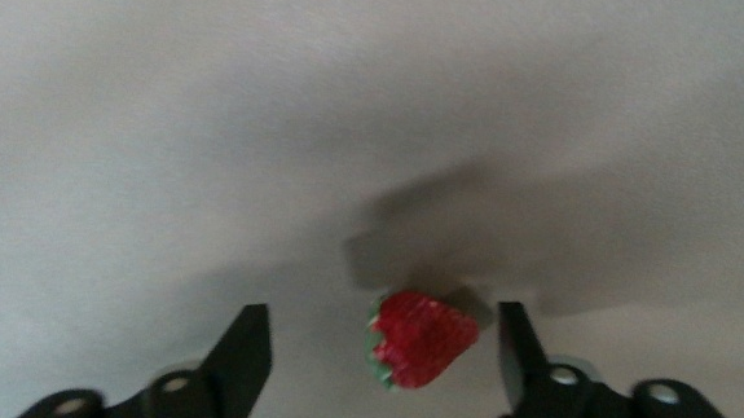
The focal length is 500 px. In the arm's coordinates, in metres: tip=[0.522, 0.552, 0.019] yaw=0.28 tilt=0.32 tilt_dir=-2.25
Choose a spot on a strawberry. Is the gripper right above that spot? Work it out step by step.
Strawberry: pixel (422, 338)
Spot straight below the gripper: (385, 317)
Offset right in the image ~ 0.012 m
Offset up in the image ~ -0.005 m
Image right, in the arm's axes = (cos(yaw), sin(yaw)) = (cos(0.28), sin(0.28)) = (0.961, 0.276)
Image up, in the arm's axes = (-sin(yaw), cos(yaw)) = (-0.276, 0.961)
Move = offset right * image right + offset up * image up = 0.012 * (0.961, 0.276) + (-0.005) * (-0.276, 0.961) = (0.013, -0.001) m
Target = tip + move = (0.522, 0.552) + (0.013, -0.001) = (0.535, 0.551) m
Length of the move = sqrt(0.013**2 + (-0.001)**2) = 0.013 m
Lined up (within 0.02 m)? 0.013 < 0.02, so yes
